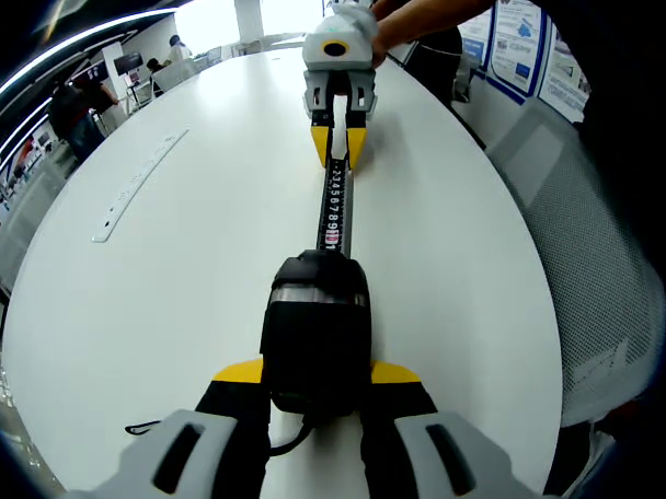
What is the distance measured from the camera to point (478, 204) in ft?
0.797

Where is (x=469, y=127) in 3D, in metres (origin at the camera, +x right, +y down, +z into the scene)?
(1.659, -1.489, 2.158)

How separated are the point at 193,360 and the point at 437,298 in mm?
204

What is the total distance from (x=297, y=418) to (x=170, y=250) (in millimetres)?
200

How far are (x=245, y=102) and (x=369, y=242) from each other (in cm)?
47.3

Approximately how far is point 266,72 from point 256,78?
0.275 feet

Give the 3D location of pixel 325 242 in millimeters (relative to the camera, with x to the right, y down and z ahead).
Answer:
(-6, -6, 200)

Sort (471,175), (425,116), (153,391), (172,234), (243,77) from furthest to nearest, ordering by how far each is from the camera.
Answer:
(243,77) > (425,116) > (471,175) > (172,234) > (153,391)

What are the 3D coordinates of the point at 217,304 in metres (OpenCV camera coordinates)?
(-0.095, 0.045, 0.169)

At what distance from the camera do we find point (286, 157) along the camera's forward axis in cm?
28.3

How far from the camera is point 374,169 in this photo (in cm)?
26.9

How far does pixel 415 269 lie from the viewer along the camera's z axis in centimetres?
19.1

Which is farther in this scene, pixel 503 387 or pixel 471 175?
pixel 471 175

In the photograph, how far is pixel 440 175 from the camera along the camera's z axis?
0.270m

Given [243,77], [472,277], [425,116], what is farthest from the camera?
[243,77]

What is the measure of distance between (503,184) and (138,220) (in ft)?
1.719

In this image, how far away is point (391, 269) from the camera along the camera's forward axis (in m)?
0.191

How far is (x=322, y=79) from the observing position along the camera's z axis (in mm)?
219

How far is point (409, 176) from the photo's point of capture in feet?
0.866

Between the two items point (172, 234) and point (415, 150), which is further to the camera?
point (415, 150)

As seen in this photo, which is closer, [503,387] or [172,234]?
[503,387]

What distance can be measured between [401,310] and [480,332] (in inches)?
2.99

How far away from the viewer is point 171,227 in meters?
0.216
